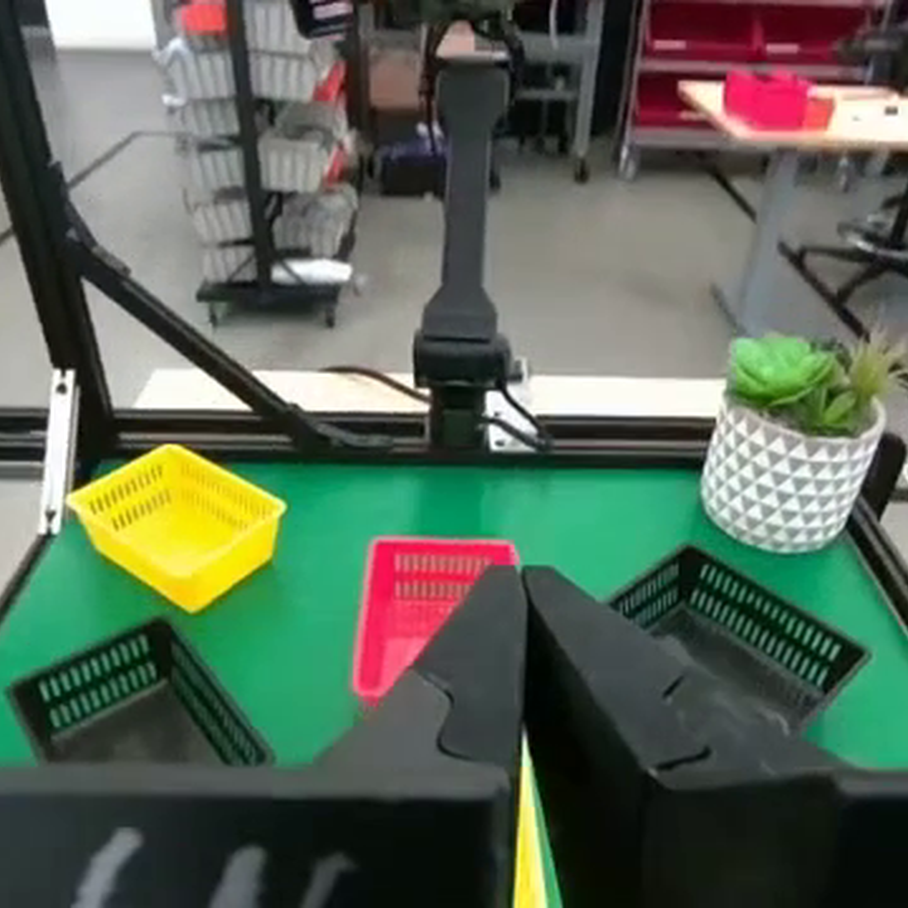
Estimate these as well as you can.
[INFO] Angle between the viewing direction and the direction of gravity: 53°
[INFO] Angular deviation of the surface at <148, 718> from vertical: 89°
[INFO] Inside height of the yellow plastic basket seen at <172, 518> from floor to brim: 52 mm
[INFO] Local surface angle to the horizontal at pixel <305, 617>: 0°
